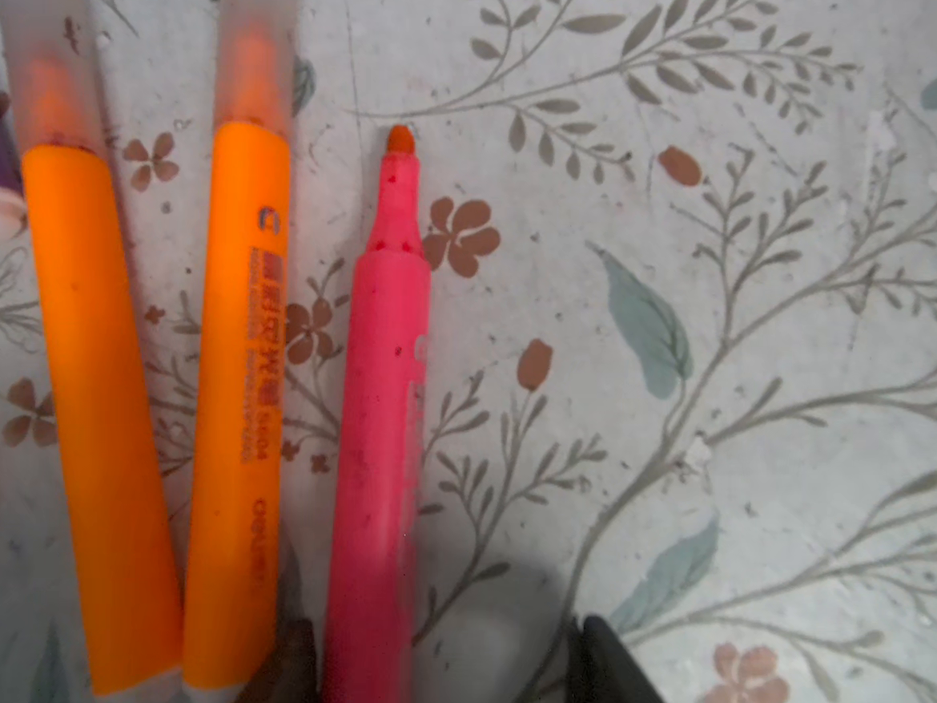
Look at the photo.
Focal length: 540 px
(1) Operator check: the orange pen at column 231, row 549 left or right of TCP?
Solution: Left
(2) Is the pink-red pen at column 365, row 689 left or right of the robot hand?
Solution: Left
